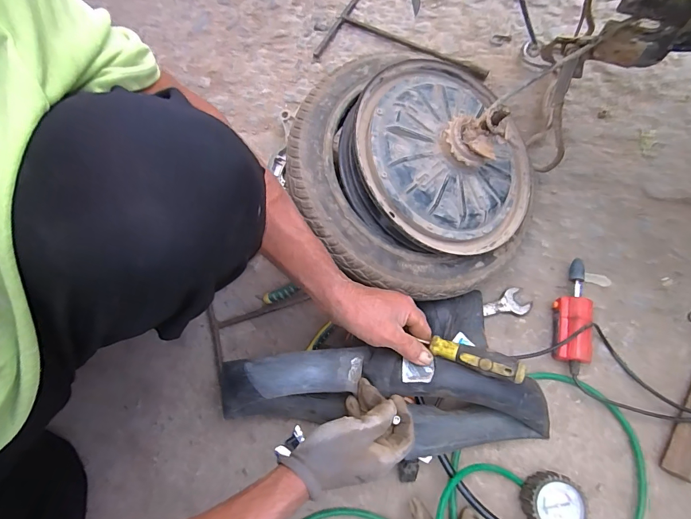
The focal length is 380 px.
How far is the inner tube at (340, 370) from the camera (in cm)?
47.5
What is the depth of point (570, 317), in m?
0.507
